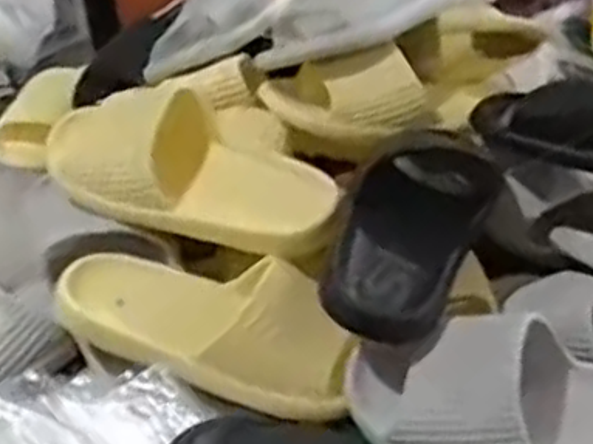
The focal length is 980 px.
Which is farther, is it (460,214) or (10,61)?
(10,61)

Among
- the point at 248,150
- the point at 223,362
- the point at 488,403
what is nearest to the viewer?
the point at 488,403

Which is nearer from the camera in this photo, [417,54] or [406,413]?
[406,413]

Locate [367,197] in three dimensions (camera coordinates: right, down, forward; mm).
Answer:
(63, -22, 866)

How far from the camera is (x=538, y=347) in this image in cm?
63.5

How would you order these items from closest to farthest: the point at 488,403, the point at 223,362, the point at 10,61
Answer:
1. the point at 488,403
2. the point at 223,362
3. the point at 10,61

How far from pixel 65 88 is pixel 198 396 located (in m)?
0.52

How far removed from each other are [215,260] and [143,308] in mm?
81

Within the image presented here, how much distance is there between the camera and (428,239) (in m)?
0.87

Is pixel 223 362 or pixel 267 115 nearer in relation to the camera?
pixel 223 362

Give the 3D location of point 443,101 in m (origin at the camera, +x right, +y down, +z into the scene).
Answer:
(0.148, -0.121, 0.986)

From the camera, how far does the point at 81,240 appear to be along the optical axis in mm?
795

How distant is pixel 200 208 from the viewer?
0.77 metres

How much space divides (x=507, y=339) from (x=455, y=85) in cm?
41.6

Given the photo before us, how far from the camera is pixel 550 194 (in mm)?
897

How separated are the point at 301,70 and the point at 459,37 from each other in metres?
0.16

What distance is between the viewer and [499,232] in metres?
0.90

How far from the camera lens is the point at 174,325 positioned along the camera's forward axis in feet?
2.50

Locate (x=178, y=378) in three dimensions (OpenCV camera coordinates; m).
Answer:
(-0.083, 0.111, 0.699)

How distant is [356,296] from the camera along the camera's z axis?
662 mm

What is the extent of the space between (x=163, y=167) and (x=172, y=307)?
0.354ft

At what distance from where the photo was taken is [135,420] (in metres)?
0.67

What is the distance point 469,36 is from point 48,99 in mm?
459
